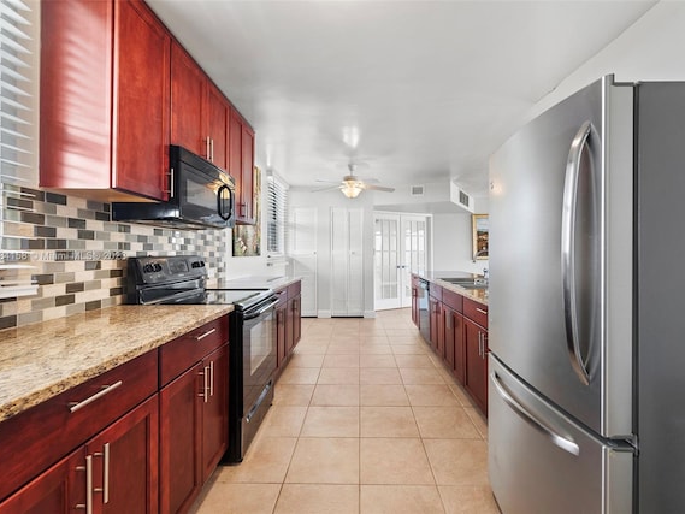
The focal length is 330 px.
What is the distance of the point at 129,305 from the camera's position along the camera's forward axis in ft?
6.13

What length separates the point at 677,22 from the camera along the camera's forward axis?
4.67ft

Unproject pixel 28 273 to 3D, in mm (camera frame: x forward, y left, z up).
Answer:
(1376, 1236, -66)

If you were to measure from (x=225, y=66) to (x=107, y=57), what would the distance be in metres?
0.84

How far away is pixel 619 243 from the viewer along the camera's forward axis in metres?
0.86

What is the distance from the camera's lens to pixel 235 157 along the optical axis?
108 inches

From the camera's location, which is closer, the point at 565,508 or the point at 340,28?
the point at 565,508

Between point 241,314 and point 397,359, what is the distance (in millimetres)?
2347

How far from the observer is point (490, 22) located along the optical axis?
1660 millimetres

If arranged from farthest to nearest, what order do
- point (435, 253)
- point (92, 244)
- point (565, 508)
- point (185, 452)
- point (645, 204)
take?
1. point (435, 253)
2. point (92, 244)
3. point (185, 452)
4. point (565, 508)
5. point (645, 204)

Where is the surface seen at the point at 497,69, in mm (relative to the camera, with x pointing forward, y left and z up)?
(2117, -1015, 1222)

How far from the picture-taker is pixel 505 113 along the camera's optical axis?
2835 mm

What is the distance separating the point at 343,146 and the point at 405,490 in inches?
126

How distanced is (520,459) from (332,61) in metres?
2.28

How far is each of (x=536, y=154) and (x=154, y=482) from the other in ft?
5.75

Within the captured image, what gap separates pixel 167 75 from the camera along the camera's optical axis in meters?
1.80

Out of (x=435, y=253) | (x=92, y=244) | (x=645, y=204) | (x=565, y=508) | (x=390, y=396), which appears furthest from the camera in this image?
(x=435, y=253)

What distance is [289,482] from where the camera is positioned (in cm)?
176

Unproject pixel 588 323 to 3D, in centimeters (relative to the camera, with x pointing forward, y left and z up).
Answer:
(91, -70, -19)

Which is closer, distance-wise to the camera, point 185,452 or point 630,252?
point 630,252

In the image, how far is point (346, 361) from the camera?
367 cm

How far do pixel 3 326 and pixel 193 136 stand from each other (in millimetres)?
1310

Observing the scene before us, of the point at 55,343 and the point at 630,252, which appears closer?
the point at 630,252
